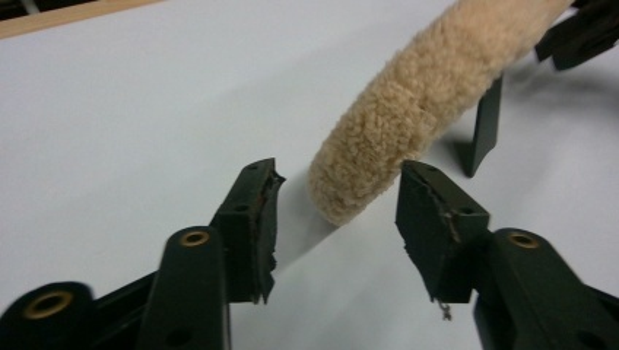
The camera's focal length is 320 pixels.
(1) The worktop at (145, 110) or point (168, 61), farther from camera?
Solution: Point (168, 61).
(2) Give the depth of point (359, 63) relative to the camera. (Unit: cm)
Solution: Approx. 31.1 cm.
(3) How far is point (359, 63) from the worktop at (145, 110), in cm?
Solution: Approx. 19.8 cm.
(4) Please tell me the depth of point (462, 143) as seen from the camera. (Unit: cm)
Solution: Approx. 24.7 cm.
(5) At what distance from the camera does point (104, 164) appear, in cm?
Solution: Approx. 20.5 cm.
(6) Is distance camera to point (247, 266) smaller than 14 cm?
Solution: Yes.
